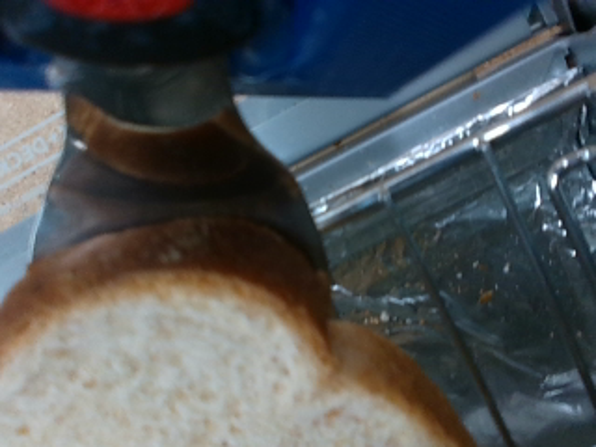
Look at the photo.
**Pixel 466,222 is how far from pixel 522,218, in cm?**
About 1.6 cm.

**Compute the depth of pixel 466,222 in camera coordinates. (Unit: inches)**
About 6.4 in.

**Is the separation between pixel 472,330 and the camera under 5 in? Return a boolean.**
False

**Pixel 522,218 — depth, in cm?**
About 16.3 cm.

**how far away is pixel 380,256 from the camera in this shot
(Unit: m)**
About 0.167 m.

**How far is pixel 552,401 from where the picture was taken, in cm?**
About 17.4 cm.

